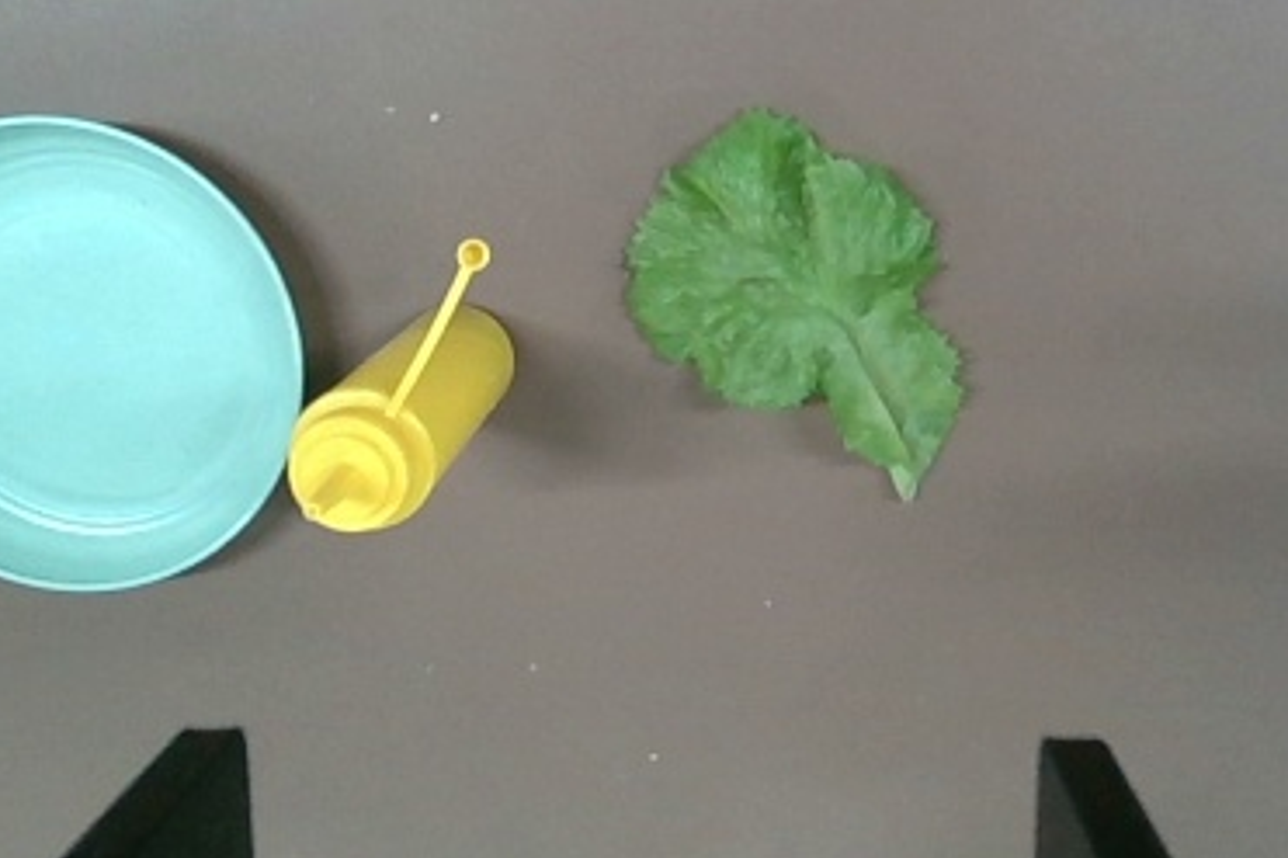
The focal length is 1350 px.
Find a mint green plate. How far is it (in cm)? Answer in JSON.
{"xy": [60, 352], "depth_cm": 56.2}
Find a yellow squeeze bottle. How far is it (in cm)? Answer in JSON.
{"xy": [404, 429], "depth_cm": 41.8}
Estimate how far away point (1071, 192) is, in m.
0.545
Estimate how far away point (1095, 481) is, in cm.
56.7
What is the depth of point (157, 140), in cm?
55.0
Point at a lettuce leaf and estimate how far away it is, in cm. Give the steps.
Pixel: (800, 293)
Opposite edges: (649, 200), (961, 368)
Span in the image = √((961 − 649)² + (368 − 200)²) = 354 px
True span ≈ 14.5 cm
Distance = focal length × true span ÷ span in the image = 1350 × 14.5 ÷ 354 = 55.3 cm
